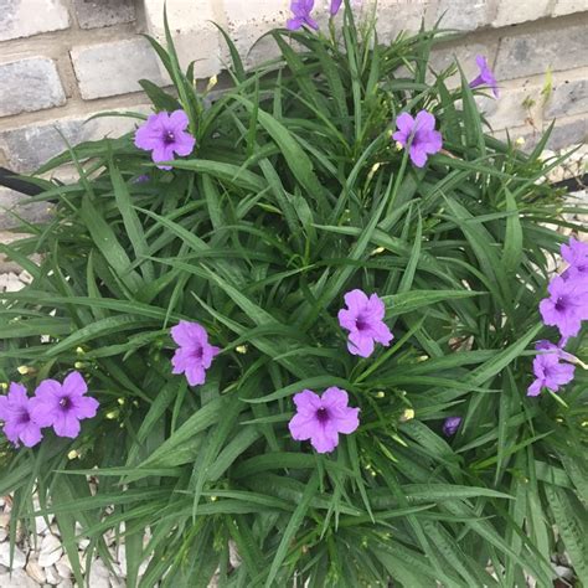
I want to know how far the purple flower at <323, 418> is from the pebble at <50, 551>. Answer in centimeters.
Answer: 35.9
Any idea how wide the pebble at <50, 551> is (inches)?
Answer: 0.8
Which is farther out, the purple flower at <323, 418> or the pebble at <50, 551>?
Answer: pebble
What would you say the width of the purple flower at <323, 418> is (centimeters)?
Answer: 5.4
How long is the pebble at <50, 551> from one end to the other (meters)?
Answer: 0.032
